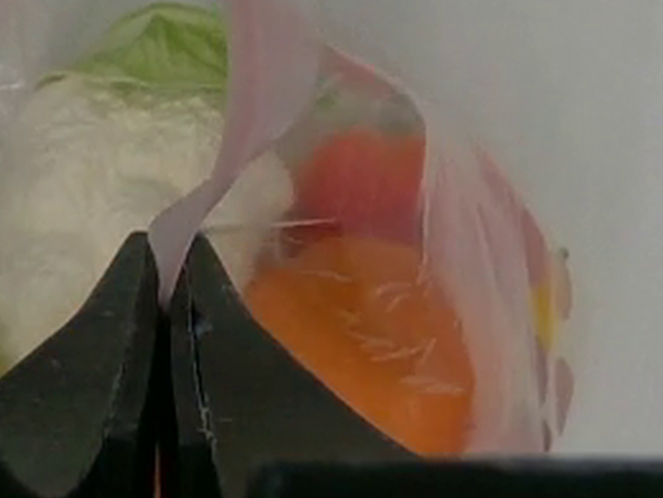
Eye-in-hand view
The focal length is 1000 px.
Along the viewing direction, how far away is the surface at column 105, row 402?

around 0.087 meters

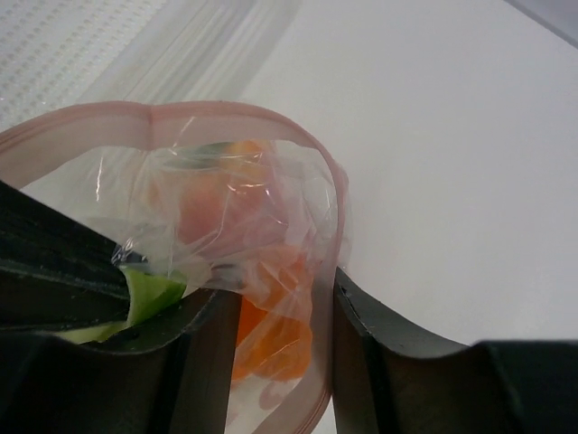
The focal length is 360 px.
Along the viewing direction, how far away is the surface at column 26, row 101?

around 0.350 meters

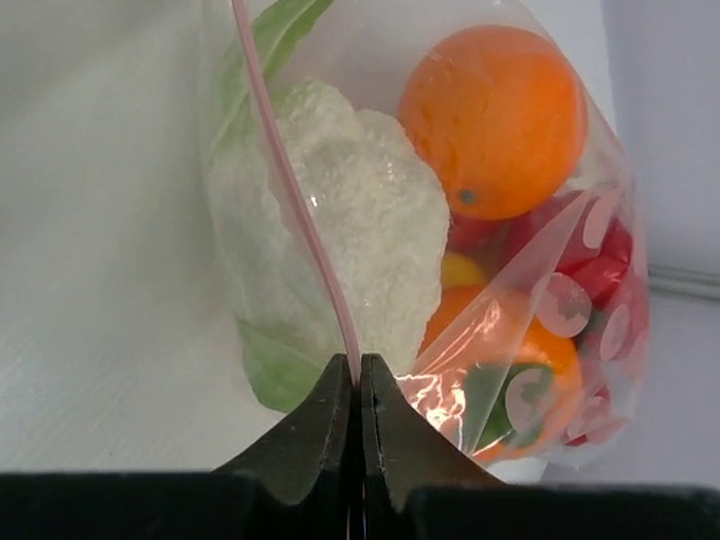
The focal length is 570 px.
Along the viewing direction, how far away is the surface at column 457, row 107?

around 0.212 meters

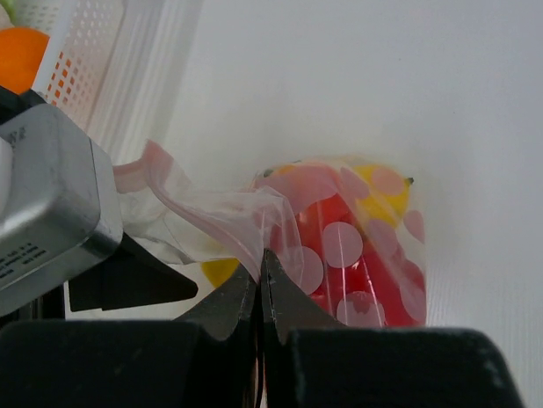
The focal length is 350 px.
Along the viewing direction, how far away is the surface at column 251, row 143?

around 0.349 meters

